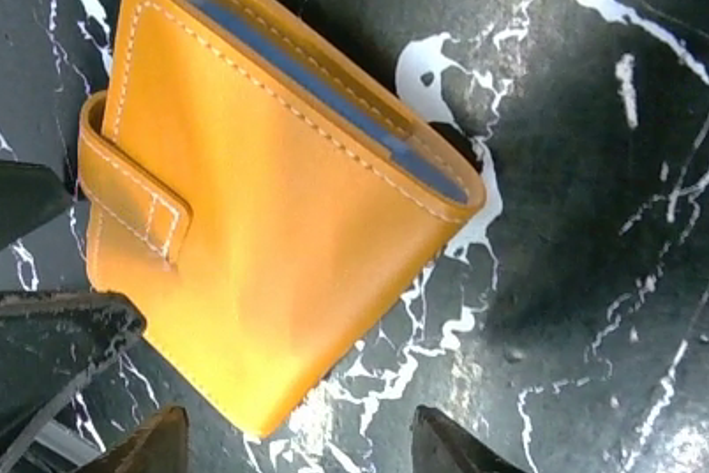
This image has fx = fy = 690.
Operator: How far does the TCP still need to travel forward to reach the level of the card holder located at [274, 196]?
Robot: 2.8 centimetres
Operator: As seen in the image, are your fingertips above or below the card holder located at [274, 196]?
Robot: below
